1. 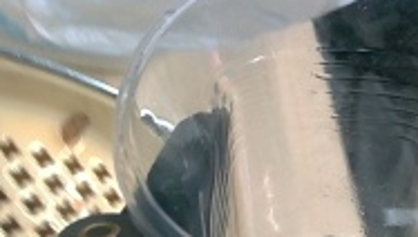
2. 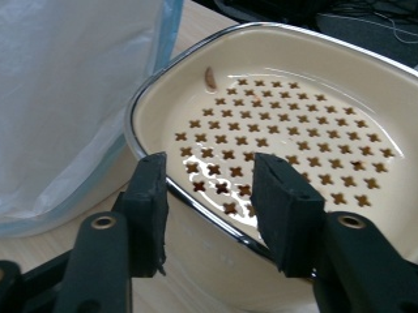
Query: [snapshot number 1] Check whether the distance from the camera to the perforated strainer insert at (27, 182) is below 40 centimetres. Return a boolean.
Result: true
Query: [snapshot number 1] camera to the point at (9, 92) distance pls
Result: Estimated at 18.9 centimetres.
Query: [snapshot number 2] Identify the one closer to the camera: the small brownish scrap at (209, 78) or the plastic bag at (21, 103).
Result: It's the plastic bag.
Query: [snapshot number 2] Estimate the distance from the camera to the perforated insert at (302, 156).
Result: Maybe 15.0 centimetres.
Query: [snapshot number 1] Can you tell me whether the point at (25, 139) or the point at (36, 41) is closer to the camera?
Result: Closer: the point at (25, 139)
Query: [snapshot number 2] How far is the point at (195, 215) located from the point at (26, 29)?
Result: Roughly 8.6 centimetres in a straight line.
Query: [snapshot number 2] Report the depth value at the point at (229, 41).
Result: Approximately 18.0 centimetres.
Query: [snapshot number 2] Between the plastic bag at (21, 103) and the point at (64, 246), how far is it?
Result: Roughly 15.0 centimetres in a straight line.
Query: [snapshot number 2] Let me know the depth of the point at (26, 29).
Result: Around 9.2 centimetres.
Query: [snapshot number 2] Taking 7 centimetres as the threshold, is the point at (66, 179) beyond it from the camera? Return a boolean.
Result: true
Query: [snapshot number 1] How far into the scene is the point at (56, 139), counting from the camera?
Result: Around 20.5 centimetres.
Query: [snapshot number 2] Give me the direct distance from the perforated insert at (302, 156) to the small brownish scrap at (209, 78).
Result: Estimated: 7.5 centimetres.
